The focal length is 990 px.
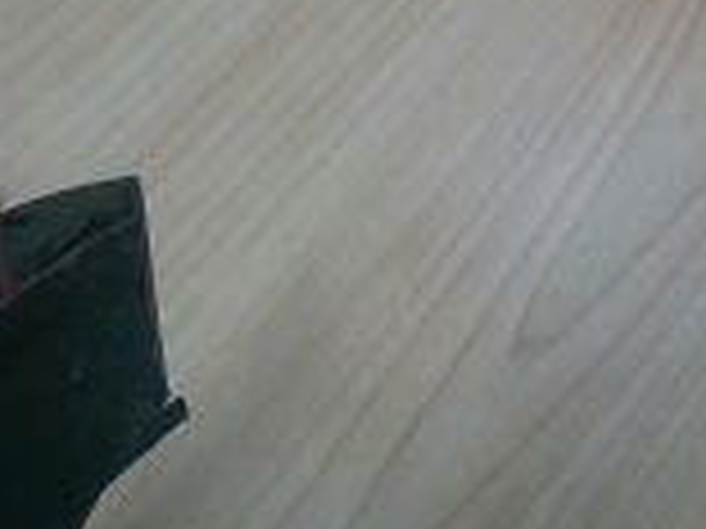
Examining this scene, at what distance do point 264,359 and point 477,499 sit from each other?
0.040 metres

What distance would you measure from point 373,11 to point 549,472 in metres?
0.094

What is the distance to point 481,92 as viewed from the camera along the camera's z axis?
0.164m

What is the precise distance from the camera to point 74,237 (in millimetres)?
84

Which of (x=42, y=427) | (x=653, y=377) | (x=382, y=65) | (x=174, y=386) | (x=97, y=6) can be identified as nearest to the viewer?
(x=42, y=427)

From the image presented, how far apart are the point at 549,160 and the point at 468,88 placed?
0.87 inches

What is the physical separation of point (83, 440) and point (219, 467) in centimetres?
6.2

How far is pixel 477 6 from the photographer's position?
174 millimetres

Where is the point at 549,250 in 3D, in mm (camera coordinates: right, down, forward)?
(29, -2, 144)

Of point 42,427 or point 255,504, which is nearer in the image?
point 42,427

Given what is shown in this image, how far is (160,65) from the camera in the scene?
0.630 feet

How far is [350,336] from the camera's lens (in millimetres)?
148

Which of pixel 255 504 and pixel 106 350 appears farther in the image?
pixel 255 504

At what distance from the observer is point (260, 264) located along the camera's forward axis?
16.0 cm

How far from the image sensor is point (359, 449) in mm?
138

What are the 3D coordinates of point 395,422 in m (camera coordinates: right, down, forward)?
(0.007, 0.022, 0.139)

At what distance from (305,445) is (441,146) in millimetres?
52

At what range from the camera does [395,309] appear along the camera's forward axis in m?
0.148

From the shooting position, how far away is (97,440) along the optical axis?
0.086 m

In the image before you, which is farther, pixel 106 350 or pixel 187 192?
pixel 187 192

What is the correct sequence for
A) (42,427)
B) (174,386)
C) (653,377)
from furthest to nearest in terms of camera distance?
1. (174,386)
2. (653,377)
3. (42,427)

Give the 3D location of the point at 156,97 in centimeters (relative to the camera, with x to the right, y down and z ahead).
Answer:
(-3.5, -3.1, 18.8)

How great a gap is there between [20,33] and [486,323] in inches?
4.78
